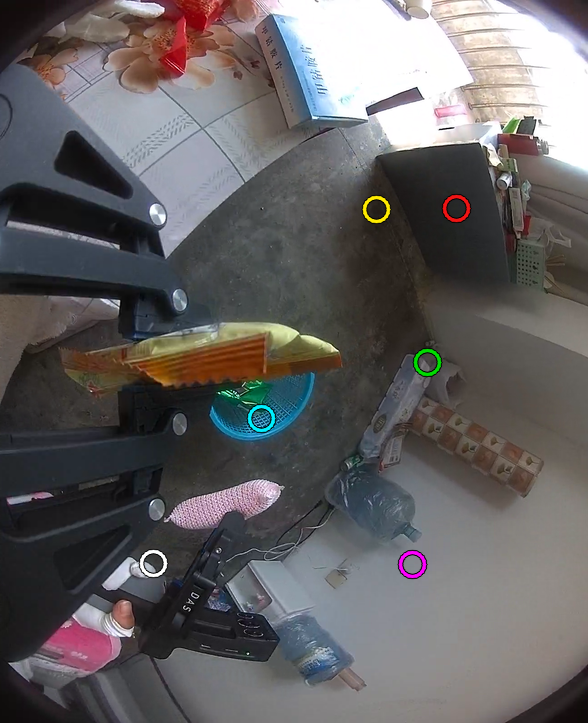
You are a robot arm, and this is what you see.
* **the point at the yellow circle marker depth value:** 86 centimetres
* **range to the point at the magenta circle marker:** 99 centimetres
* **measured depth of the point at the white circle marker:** 81 centimetres
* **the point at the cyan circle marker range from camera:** 65 centimetres
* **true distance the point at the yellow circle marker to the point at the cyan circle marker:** 81 centimetres
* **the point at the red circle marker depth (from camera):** 74 centimetres
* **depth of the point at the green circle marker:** 128 centimetres
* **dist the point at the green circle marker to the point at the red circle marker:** 76 centimetres
